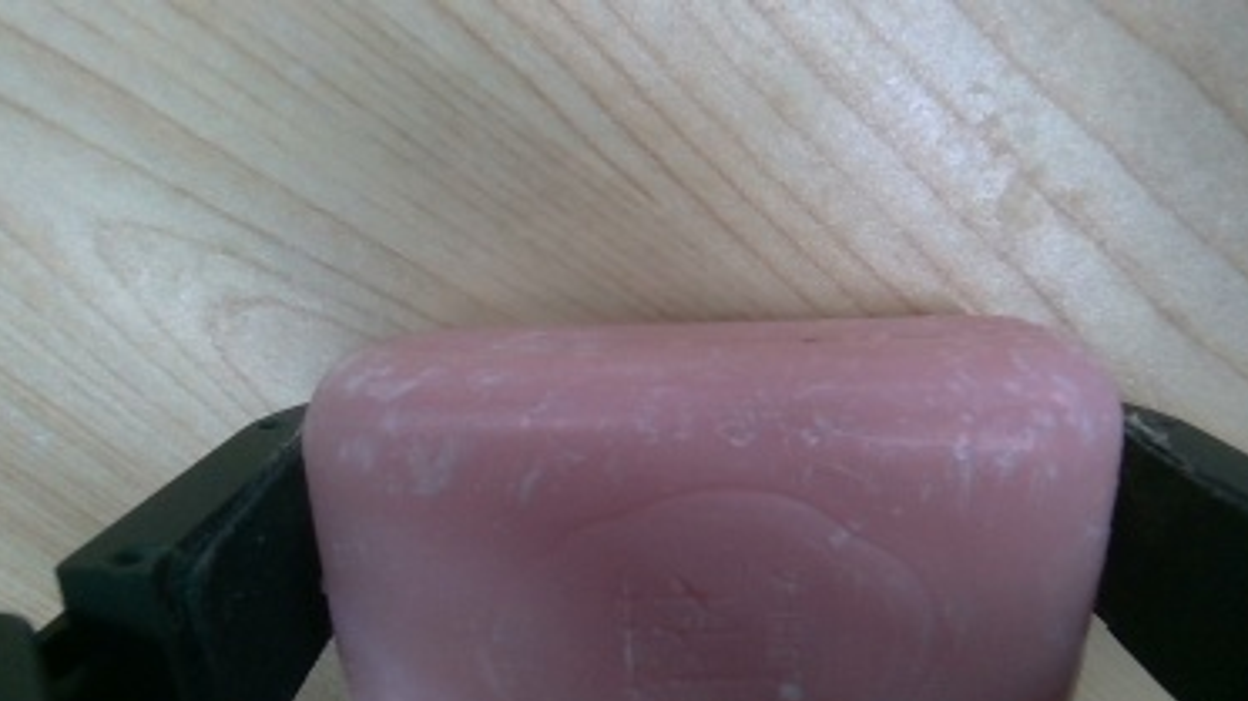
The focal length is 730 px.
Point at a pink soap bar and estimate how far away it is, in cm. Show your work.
Position in the image: (712, 545)
Opposite edges: (326, 577), (1101, 555)
Size in pixels = sqrt((1101 - 326)^2 + (577 - 555)^2) = 775 px
Actual size ≈ 7.0 cm
Distance from the camera = focal length * actual size / size in pixels = 730 * 7.0 / 775 = 6.6 cm
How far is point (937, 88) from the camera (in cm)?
8.1
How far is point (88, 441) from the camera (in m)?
0.09
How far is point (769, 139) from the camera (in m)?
0.08
